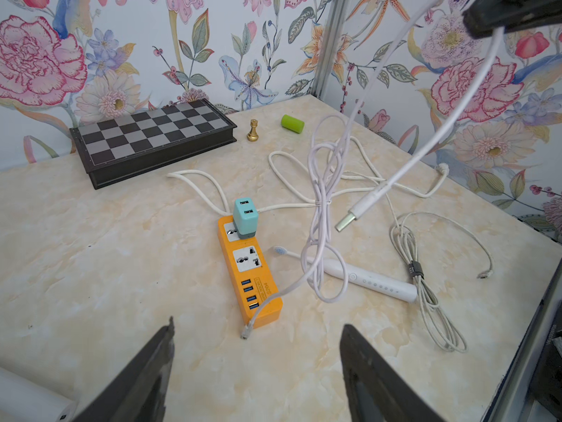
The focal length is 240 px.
the teal USB adapter along-axis offset from the fingertips: 8.8 in
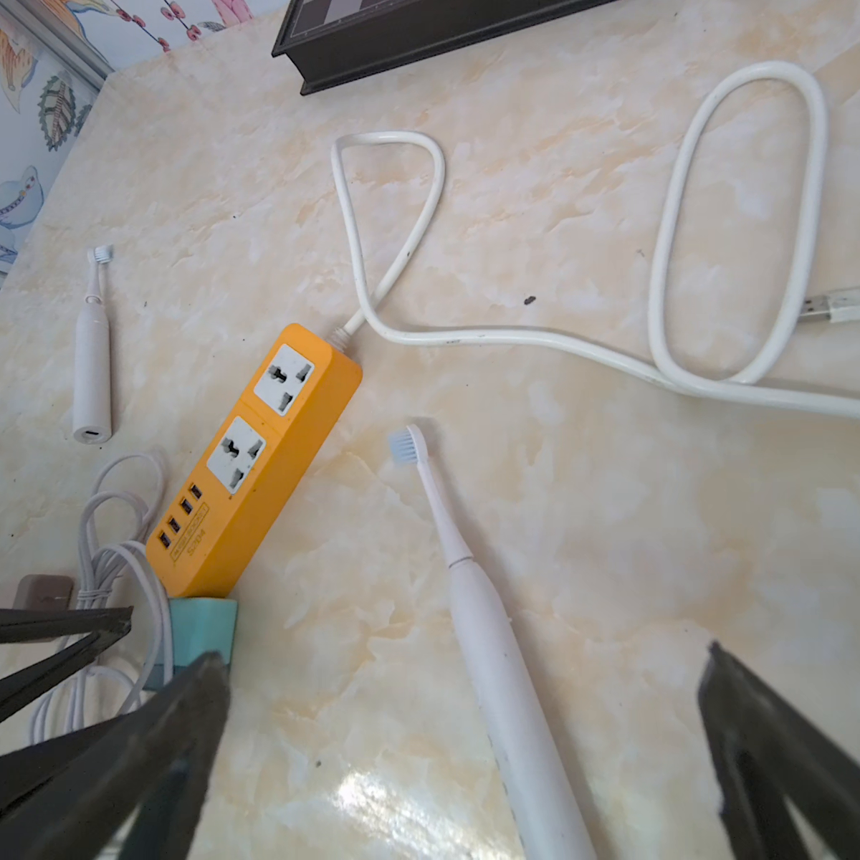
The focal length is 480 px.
the loose USB plug @ (833, 305) along-axis offset from the fingertips: 5.4 in
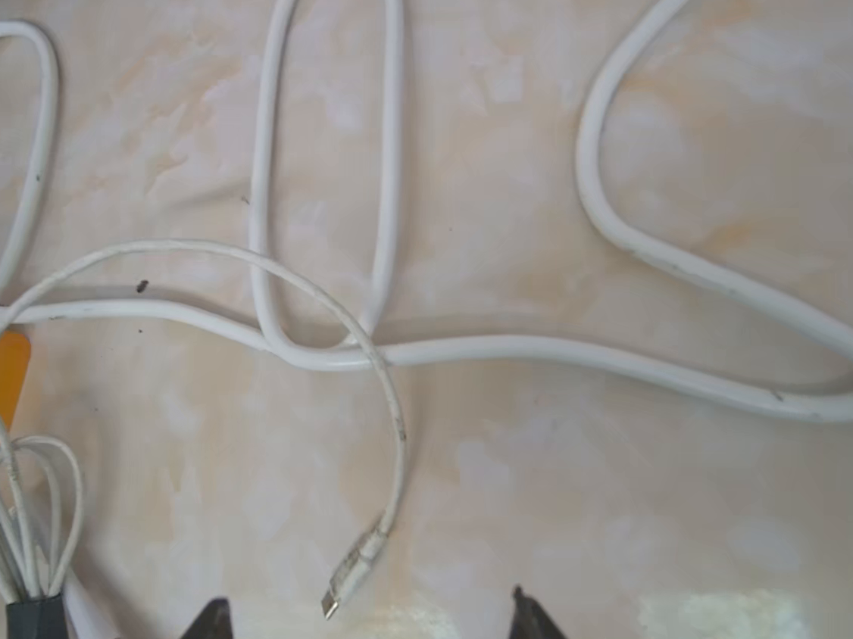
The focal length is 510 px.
the small plug @ (357, 567) along-axis offset from the fingertips: 2.5 in
